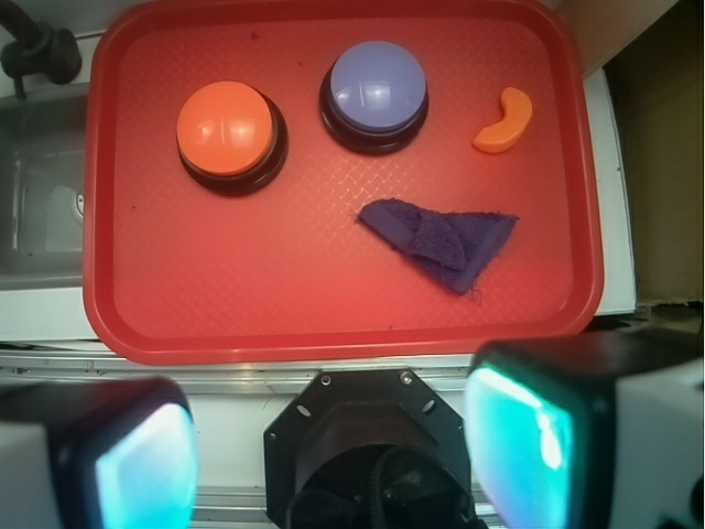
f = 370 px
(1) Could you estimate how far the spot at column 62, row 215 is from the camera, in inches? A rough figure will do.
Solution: approx. 11 in
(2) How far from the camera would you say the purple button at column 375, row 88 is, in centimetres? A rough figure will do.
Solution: approx. 25 cm
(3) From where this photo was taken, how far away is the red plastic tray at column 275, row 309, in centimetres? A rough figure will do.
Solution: approx. 28 cm
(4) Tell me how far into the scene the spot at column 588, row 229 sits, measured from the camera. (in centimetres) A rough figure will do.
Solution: approx. 27 cm
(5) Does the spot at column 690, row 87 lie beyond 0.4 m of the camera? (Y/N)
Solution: N
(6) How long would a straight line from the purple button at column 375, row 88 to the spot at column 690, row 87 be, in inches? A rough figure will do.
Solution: approx. 9 in
